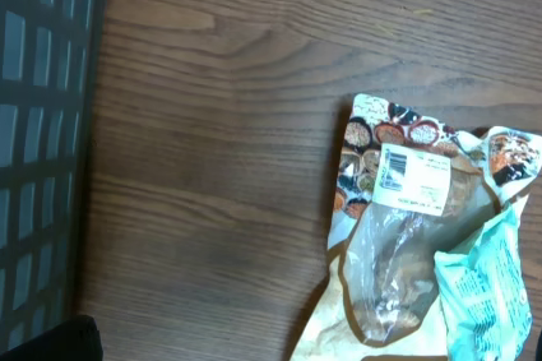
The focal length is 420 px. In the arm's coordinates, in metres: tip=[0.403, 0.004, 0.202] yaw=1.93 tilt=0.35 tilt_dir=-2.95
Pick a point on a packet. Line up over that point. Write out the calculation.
Packet: at (415, 337)
Going straight down, the gripper lands at: (294, 208)
Error right in the image ≈ 0.086 m
Error up in the image ≈ -0.089 m
Image right, in the arm's axes = (cos(yaw), sin(yaw)) = (cos(1.93), sin(1.93)) = (-0.352, 0.936)
Image up, in the arm's axes = (-sin(yaw), cos(yaw)) = (-0.936, -0.352)
Move = error right · image right + error up · image up = 0.086 · (-0.352, 0.936) + (-0.089) · (-0.936, -0.352) = (0.053, 0.112) m
New position = tip + move = (0.403, 0.004) + (0.053, 0.112) = (0.456, 0.116) m
Distance to move = √(0.053² + 0.112²) = 0.124 m
Lined up already (within 0.02 m)? 0.124 ≥ 0.02, so no
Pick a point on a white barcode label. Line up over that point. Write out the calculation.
White barcode label: at (411, 186)
Going straight down, the gripper lands at: (294, 208)
Error right in the image ≈ 0.077 m
Error up in the image ≈ 0.019 m
Image right, in the arm's axes = (cos(yaw), sin(yaw)) = (cos(1.93), sin(1.93)) = (-0.352, 0.936)
Image up, in the arm's axes = (-sin(yaw), cos(yaw)) = (-0.936, -0.352)
Move = error right · image right + error up · image up = 0.077 · (-0.352, 0.936) + 0.019 · (-0.936, -0.352) = (-0.045, 0.065) m
New position = tip + move = (0.403, 0.004) + (-0.045, 0.065) = (0.358, 0.069) m
Distance to move = √((-0.045)² + 0.065²) = 0.079 m
Lined up already (within 0.02 m)? 0.079 ≥ 0.02, so no
